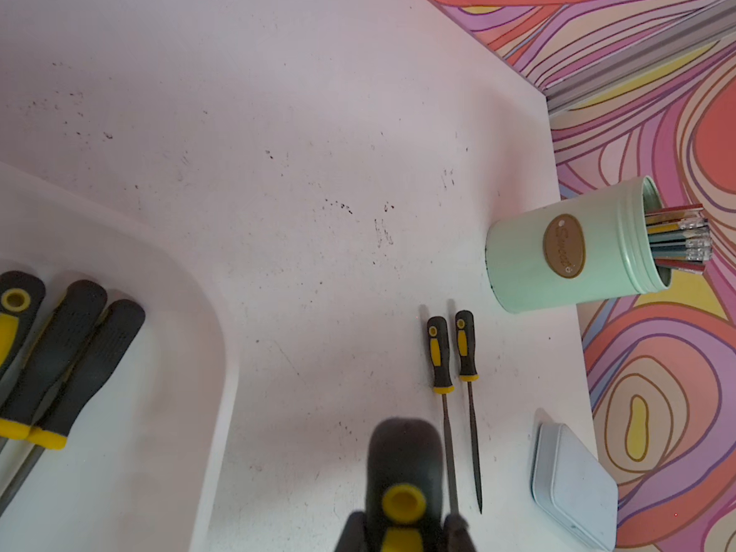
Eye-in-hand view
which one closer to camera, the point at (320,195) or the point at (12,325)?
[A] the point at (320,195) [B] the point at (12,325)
[B] the point at (12,325)
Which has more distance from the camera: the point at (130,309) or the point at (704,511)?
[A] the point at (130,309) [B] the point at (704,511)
[B] the point at (704,511)
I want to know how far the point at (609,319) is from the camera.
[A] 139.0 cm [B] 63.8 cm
[B] 63.8 cm
